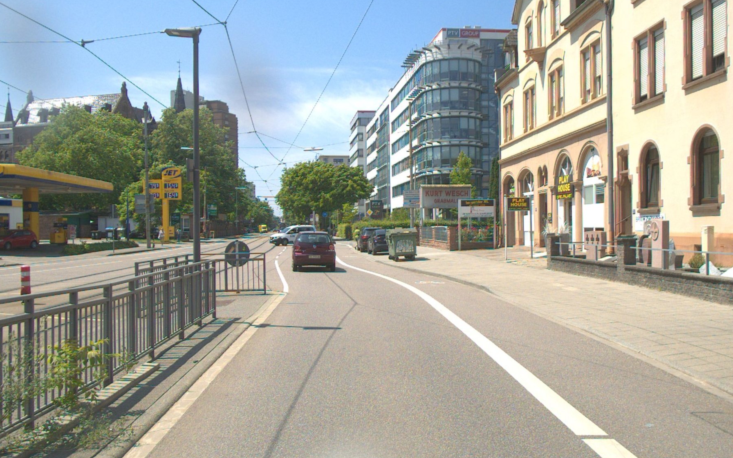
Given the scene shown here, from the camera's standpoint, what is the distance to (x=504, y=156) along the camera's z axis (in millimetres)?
38414

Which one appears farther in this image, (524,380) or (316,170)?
(316,170)

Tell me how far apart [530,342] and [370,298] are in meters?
5.91

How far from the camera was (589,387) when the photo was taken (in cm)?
630

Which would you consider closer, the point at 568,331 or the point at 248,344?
the point at 248,344

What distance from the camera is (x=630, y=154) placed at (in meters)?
22.2

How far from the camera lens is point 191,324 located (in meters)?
9.48

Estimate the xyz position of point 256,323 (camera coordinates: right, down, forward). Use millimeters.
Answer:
(-1737, 1431, 10475)

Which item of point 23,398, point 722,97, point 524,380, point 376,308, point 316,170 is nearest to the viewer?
point 23,398

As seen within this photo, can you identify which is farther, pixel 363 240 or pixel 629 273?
pixel 363 240

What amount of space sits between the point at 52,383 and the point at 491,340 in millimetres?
6171

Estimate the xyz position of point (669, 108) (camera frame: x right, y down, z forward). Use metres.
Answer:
(9.03, -3.44, 19.63)

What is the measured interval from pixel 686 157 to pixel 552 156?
37.4 feet

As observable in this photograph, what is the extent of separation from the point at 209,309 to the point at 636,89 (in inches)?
665

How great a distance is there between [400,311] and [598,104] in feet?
52.9

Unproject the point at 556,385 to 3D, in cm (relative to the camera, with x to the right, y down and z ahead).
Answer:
(190, 150, 660)

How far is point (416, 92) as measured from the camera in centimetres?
7835

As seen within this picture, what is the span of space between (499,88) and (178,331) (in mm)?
33479

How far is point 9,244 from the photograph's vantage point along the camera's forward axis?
164 feet

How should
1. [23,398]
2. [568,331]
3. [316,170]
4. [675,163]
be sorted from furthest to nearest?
1. [316,170]
2. [675,163]
3. [568,331]
4. [23,398]

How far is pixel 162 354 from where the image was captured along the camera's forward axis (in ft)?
25.5

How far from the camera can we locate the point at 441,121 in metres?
79.1

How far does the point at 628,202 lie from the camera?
76.6ft
